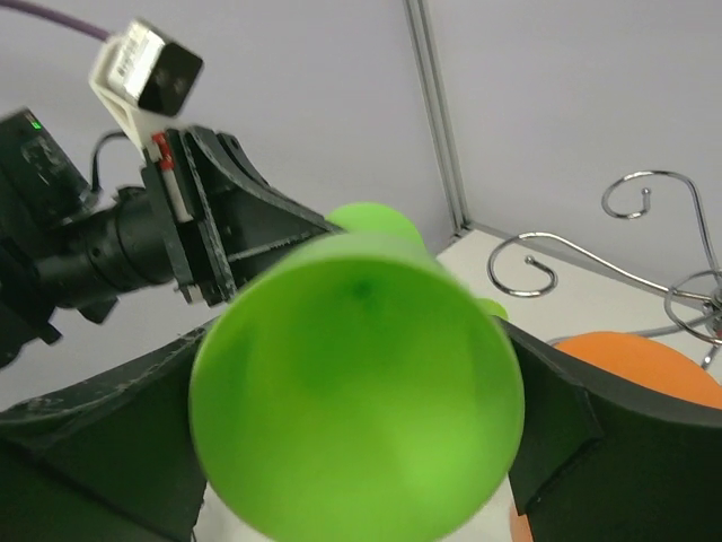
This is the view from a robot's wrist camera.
does the camera sit more than 30 centimeters from point (44,386)
(A) No (B) Yes
(B)
Which one is more in the foreground, point (595,66) or point (509,471)?
(A) point (595,66) (B) point (509,471)
(B)
Guess how far point (371,155) is from the lens.
(A) 148 centimeters (B) 81 centimeters
(B)
